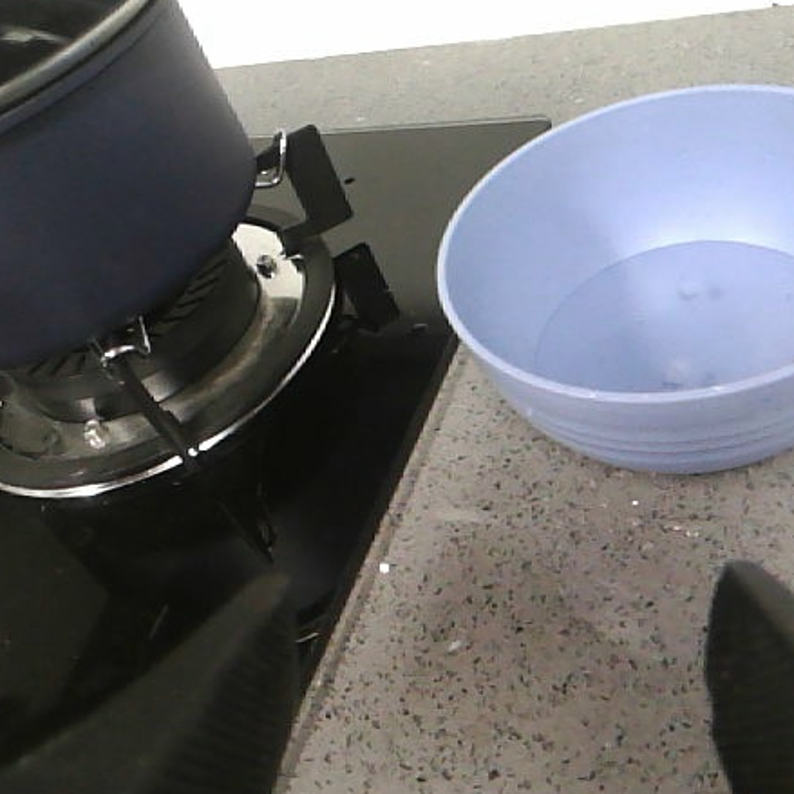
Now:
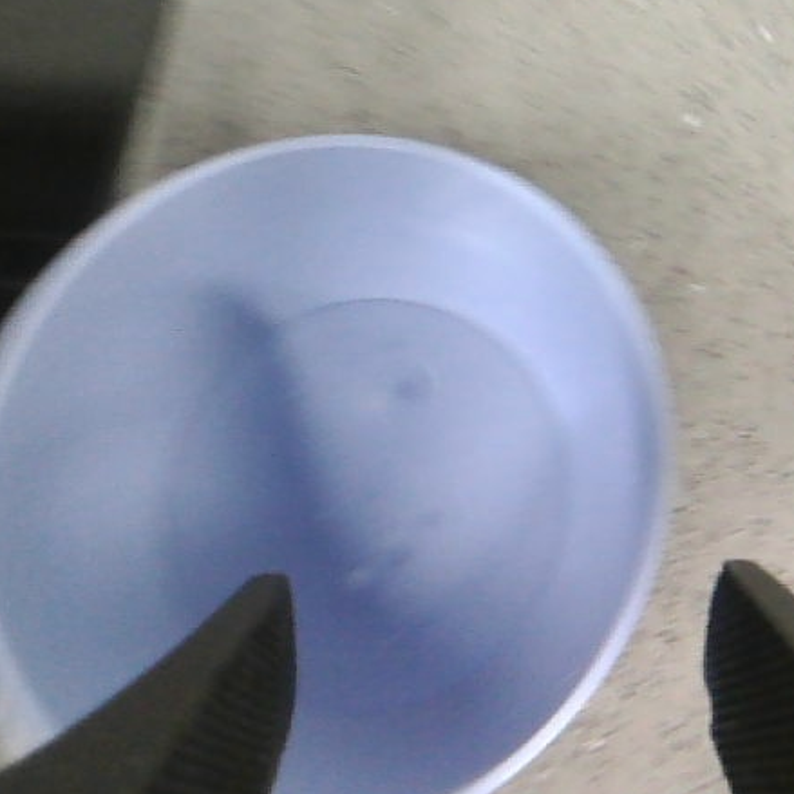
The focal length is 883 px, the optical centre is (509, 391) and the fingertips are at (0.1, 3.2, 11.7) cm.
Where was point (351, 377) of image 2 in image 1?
[664, 281]
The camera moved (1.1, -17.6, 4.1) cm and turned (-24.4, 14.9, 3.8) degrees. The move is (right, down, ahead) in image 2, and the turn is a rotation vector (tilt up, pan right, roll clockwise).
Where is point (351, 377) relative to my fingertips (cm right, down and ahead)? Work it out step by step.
Match in image 1: (664, 281)
Lens distortion: small
Without the rotation = (664, 281) rotated by (24.4, -14.9, -3.8) degrees = (412, -152)
Disparity in y = -152 - 377 = -529 px
Pixels from centre = -152 - 391 = -543 px
Depth = (focal length * move down - pixels from centre * move ahead) / disparity = (883 * (-17.6) - (-543) * 4.1) / (-529) = (-15540.8 - (-2226.3)) / (-529) = -13314.5 / (-529) = 25.2 cm
Right of the camera = (x - centre x) * depth / focal length = (351 - 509) * 25.2 / 883 = -4.5 cm
Down from the camera = (y - centre y) * depth / focal length = (377 - 391) * 25.2 / 883 = -0.4 cm
Offset = (right, down, depth) - fingertips = (-4.5, -0.4, 25.2) - (0.1, 3.2, 11.7) = (-4.6, -3.6, 13.5) cm
If I closed now, would that point be between the fingertips? no
